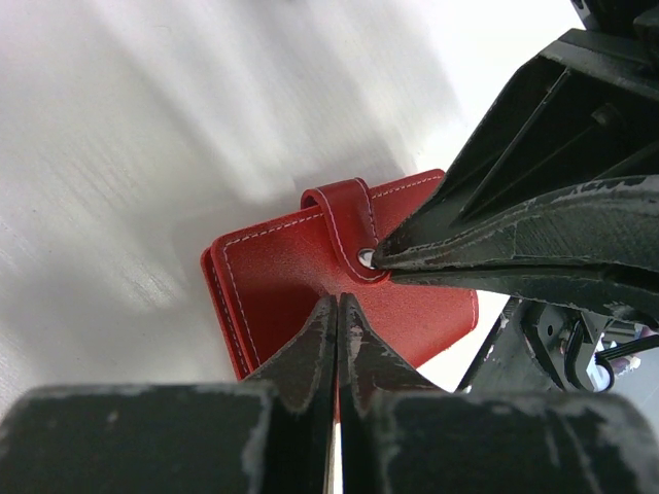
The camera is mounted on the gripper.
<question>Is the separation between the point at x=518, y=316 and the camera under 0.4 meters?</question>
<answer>Yes.</answer>
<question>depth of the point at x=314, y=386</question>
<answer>7.6 centimeters.</answer>
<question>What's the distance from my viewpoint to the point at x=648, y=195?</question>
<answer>6.0 centimeters.</answer>
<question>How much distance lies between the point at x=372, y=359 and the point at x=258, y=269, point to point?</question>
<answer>6.0 centimeters.</answer>
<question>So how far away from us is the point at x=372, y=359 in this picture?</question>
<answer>8.9 centimeters.</answer>
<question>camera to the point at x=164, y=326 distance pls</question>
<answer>13.5 centimeters.</answer>
